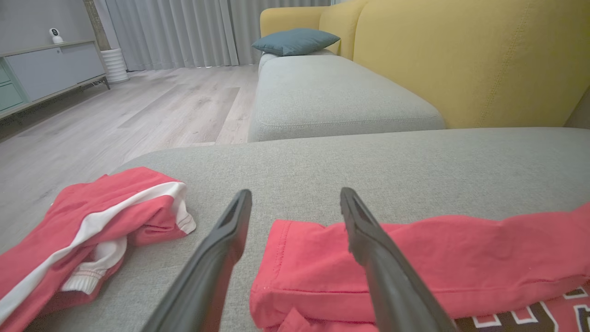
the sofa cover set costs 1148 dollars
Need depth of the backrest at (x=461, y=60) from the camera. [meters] 0.61
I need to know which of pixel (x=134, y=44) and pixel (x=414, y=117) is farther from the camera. pixel (x=134, y=44)
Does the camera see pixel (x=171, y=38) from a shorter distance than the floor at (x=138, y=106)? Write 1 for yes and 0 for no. 0
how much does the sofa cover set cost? 1148 dollars
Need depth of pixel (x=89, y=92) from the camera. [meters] 2.36
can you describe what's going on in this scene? it's a living room seen from a gripper over a grey and yellow sofa, with red clothing lying on the seat. further back there's a pillow on the sofa, a light wood-look floor, grey curtains and a low cabinet against the wall.
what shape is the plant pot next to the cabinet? roughly cylindrical
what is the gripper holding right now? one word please nothing
